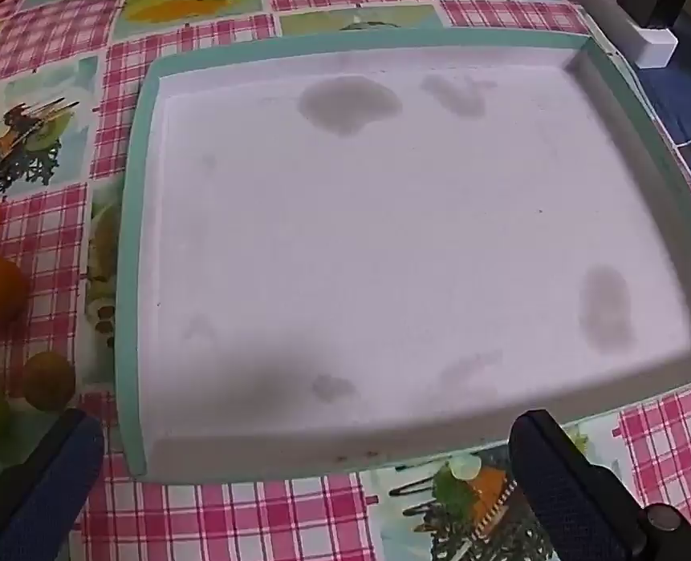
How far does point column 590, row 507 lie from the point of view of this shot?
Options: 6.8 centimeters | 3.3 centimeters | 13.7 centimeters | 1.7 centimeters
Answer:
6.8 centimeters
the depth at point column 233, row 242?
Options: 12.8 centimeters | 23.1 centimeters
Answer:
23.1 centimeters
I'm trying to figure out how much farther back point column 234, row 52 is than point column 550, row 304. Any idea?
Options: 35.6 centimeters | 8.3 centimeters | 17.2 centimeters | 4.0 centimeters
Answer:
4.0 centimeters
